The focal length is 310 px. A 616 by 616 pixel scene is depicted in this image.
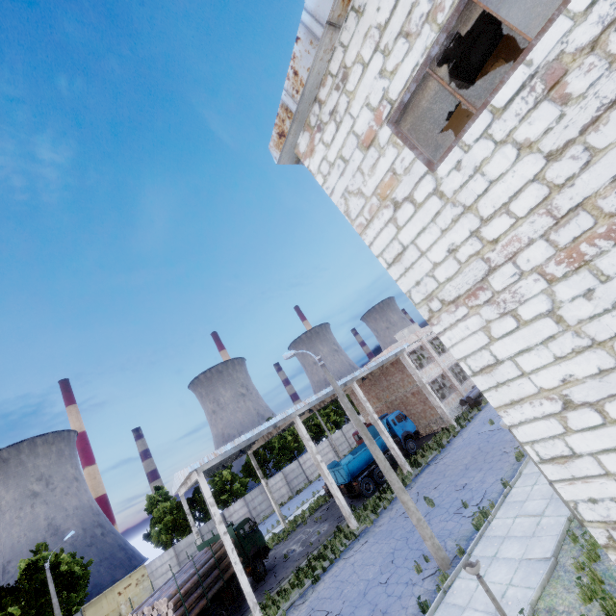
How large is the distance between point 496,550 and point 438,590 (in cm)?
238

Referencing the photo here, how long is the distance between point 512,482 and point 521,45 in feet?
51.0

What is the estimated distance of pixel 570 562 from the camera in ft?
27.6

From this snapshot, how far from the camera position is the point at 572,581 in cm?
787

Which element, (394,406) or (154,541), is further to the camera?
(154,541)

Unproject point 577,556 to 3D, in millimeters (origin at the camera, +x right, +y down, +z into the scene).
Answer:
(7382, 6803, 8422)

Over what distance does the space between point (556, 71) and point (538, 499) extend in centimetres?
1434

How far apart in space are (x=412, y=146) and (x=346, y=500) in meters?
29.0

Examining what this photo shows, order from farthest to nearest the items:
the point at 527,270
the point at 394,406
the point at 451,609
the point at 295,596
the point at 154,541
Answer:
1. the point at 154,541
2. the point at 394,406
3. the point at 295,596
4. the point at 451,609
5. the point at 527,270

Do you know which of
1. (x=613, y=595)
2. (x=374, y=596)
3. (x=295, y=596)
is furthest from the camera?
(x=295, y=596)

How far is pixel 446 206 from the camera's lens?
401 centimetres

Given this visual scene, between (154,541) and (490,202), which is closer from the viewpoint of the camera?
(490,202)

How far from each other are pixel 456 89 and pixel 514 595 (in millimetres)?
12969

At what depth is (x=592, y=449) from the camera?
3.48 metres

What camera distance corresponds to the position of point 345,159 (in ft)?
16.6

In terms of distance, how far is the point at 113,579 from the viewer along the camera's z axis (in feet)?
247

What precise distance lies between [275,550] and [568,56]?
1254 inches

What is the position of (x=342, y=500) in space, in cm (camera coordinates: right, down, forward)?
(221, 1241, 1991)

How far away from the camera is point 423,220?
4297 mm

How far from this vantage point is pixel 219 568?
18297mm

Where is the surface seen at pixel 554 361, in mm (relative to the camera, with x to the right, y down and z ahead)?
(2831, 612, 3531)

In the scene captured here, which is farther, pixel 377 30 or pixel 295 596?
pixel 295 596

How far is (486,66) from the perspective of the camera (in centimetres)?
703
